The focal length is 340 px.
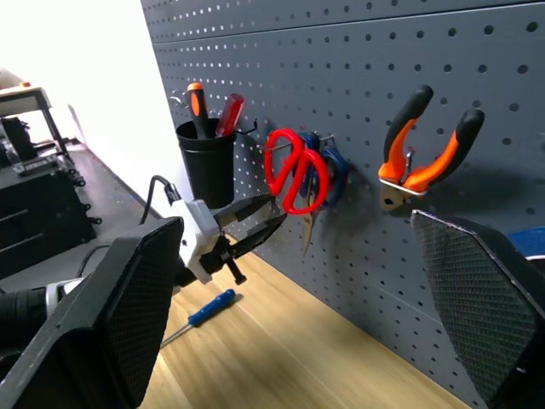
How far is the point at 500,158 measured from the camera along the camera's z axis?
0.243 meters

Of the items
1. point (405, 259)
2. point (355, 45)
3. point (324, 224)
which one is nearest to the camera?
point (355, 45)

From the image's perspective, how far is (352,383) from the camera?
1.322 ft

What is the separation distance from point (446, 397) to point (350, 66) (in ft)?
1.242

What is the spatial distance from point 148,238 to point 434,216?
0.253 ft

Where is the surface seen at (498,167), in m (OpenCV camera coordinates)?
(0.176, -0.026, 0.245)

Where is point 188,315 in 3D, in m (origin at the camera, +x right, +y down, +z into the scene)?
(-0.128, 0.190, 0.554)

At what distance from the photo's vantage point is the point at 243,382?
0.433 m

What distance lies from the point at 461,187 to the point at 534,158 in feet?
0.185

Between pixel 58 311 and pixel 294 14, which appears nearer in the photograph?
pixel 58 311

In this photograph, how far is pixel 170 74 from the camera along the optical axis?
64.4 cm

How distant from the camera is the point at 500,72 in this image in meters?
0.223

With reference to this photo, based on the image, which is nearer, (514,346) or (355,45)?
(514,346)

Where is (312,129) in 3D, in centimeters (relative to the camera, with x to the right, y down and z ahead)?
(5.6, -8.6, 39.1)

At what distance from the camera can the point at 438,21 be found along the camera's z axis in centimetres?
23.9

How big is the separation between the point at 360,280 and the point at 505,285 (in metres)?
0.403

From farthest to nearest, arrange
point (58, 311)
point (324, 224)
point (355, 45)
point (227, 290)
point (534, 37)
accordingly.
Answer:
point (227, 290) → point (324, 224) → point (355, 45) → point (534, 37) → point (58, 311)

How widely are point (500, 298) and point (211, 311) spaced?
1.683 ft

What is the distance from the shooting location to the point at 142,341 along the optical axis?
7.2 centimetres

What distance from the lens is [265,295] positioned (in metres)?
0.560

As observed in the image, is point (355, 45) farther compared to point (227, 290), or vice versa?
point (227, 290)

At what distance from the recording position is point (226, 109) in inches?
16.47
